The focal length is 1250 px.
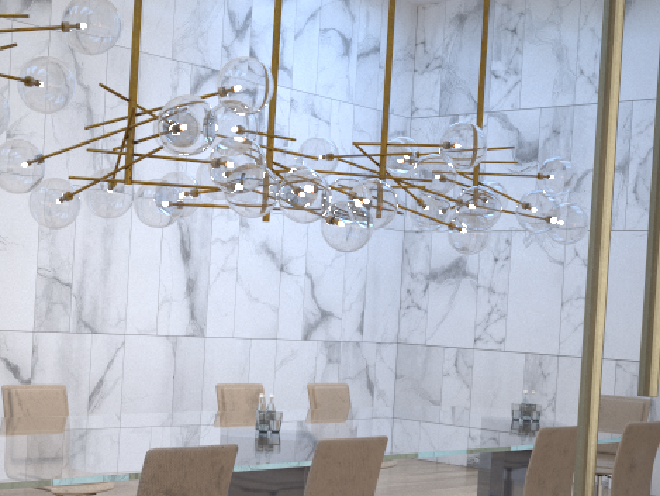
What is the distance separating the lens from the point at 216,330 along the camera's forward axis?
38.7 ft

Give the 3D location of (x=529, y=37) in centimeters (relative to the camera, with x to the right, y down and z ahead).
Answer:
(204, -215, 1323)

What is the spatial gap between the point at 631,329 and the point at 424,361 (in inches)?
95.6

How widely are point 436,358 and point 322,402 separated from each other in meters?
4.16

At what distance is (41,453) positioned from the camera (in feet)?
18.2

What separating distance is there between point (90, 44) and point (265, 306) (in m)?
6.66

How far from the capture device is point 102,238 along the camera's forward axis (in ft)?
35.2

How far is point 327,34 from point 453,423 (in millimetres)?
5602

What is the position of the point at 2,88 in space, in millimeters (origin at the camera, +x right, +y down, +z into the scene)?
(-2629, -1282, 9930)

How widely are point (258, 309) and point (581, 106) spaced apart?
12.5ft

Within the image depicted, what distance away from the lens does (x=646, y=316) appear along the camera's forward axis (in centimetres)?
153

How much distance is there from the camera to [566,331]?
499 inches

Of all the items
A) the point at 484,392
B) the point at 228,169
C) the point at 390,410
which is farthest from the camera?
the point at 484,392

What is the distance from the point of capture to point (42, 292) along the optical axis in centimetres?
1024

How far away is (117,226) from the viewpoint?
35.6 feet

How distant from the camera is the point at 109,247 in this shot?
10.8m

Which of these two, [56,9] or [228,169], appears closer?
[228,169]

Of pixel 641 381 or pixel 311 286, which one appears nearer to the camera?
pixel 641 381

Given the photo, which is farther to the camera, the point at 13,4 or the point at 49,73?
the point at 13,4

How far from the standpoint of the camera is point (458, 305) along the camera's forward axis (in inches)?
532

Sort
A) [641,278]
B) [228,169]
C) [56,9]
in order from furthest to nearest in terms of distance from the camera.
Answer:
1. [641,278]
2. [56,9]
3. [228,169]

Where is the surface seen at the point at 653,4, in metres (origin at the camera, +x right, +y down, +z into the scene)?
(3.06, -2.30, 12.38)

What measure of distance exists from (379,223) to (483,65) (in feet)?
7.40
